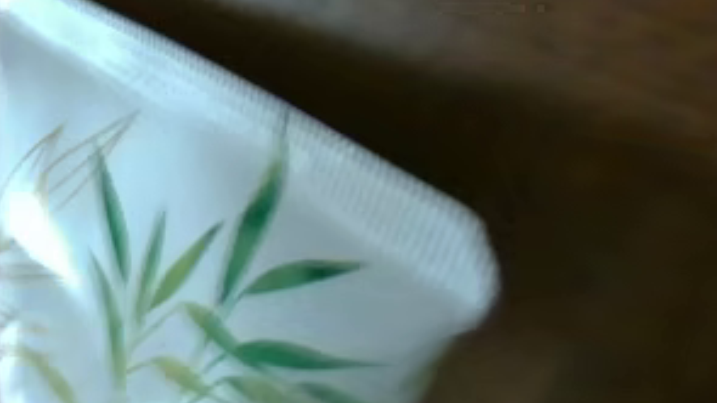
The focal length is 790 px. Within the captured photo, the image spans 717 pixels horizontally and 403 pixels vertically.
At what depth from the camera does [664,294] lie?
7.6 cm

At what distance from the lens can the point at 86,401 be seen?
115 millimetres

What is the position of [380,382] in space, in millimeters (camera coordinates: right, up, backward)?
(2, -21, -92)

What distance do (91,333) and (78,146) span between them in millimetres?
28

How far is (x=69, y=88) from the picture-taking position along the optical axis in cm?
9.8

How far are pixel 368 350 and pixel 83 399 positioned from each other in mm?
51

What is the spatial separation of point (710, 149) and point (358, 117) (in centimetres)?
3.4

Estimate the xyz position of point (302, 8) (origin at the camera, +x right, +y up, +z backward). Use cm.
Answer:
(-0.6, 2.0, -8.5)

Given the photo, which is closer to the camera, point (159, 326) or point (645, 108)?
point (645, 108)

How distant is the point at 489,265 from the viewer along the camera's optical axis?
85 millimetres

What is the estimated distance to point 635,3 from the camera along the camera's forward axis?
6.8 cm

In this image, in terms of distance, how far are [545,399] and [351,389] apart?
21mm

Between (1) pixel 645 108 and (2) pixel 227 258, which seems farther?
(2) pixel 227 258

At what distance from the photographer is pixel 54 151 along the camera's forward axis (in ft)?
0.336

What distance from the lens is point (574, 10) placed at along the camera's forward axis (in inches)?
2.77

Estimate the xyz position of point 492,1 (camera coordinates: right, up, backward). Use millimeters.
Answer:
(11, 18, -74)

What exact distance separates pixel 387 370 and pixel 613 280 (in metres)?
0.027

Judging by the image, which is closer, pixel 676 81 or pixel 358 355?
pixel 676 81

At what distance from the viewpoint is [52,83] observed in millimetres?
99

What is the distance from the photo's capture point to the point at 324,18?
84mm

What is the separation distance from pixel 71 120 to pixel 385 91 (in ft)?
0.140
